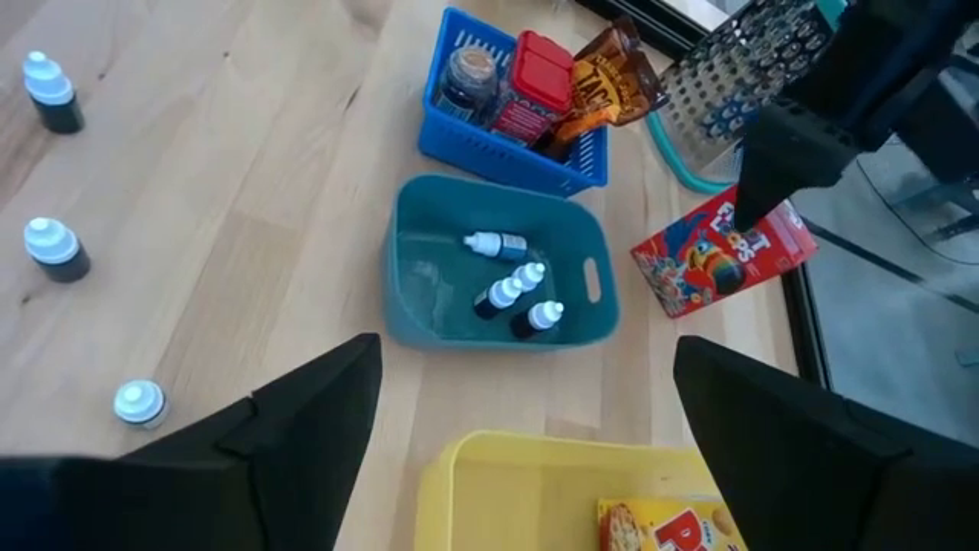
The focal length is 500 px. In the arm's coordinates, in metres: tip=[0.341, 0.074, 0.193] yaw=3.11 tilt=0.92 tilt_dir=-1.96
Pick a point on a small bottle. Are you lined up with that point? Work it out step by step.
Small bottle: at (52, 244)
Where the gripper would land, going straight down: (347, 461)
Offset right in the image: about -0.152 m
Offset up in the image: about 0.079 m
Image right, in the arm's axes = (cos(yaw), sin(yaw)) = (cos(3.11), sin(3.11)) = (-1.000, 0.032)
Image up, in the arm's axes = (-sin(yaw), cos(yaw)) = (-0.032, -1.000)
Move = offset right * image right + offset up * image up = -0.152 * (-1.000, 0.032) + 0.079 * (-0.032, -1.000) = (0.149, -0.084) m
New position = tip + move = (0.341, 0.074) + (0.149, -0.084) = (0.490, -0.010) m
Distance to move = sqrt(0.149^2 + (-0.084)^2) = 0.171 m
Lined up (within 0.02 m)? 0.171 >= 0.02, so no
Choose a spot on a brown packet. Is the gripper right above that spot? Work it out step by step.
Brown packet: at (617, 91)
Where the gripper would land, going straight down: (347, 461)
Offset right in the image: about 0.153 m
Offset up in the image: about 0.268 m
Image right, in the arm's axes = (cos(yaw), sin(yaw)) = (cos(3.11), sin(3.11)) = (-1.000, 0.032)
Image up, in the arm's axes = (-sin(yaw), cos(yaw)) = (-0.032, -1.000)
Move = offset right * image right + offset up * image up = 0.153 * (-1.000, 0.032) + 0.268 * (-0.032, -1.000) = (-0.162, -0.263) m
New position = tip + move = (0.341, 0.074) + (-0.162, -0.263) = (0.179, -0.189) m
Distance to move = sqrt((-0.162)^2 + (-0.263)^2) = 0.309 m
Lined up (within 0.02 m)? 0.309 >= 0.02, so no
